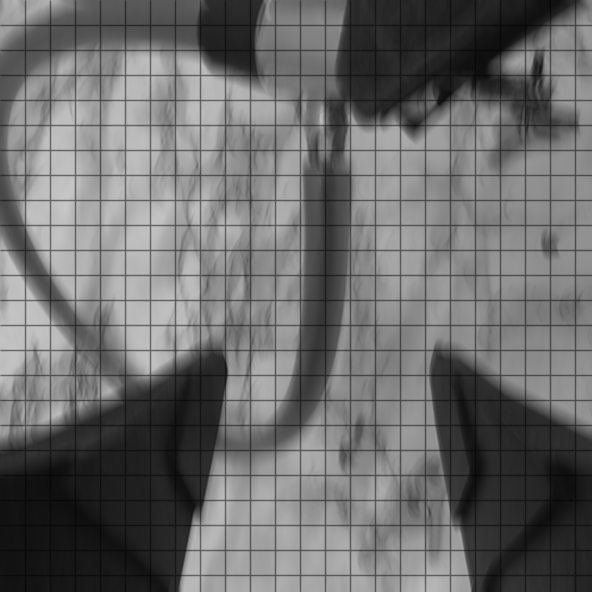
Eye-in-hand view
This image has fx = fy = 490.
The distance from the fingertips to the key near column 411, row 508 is 123 mm.
